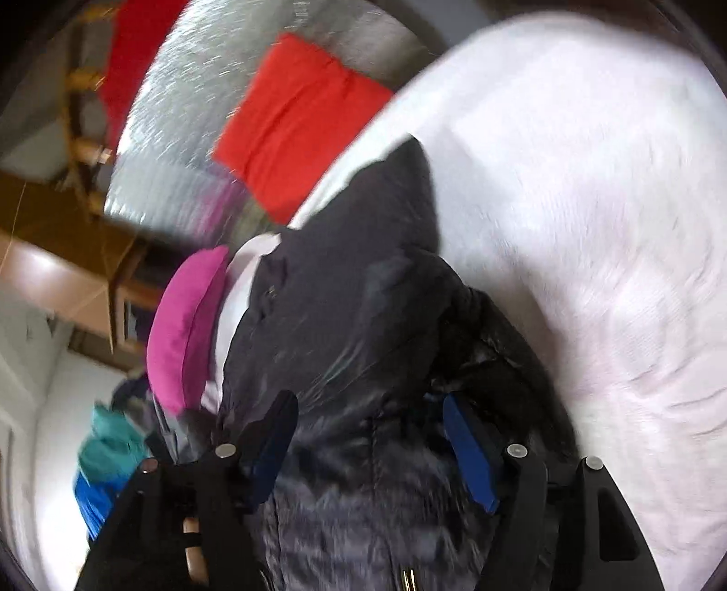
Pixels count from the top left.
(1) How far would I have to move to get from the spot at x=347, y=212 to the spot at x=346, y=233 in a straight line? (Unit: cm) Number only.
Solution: 2.6
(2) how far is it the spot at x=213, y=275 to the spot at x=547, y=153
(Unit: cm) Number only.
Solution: 52.1
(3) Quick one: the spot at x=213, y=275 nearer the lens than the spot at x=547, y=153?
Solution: no
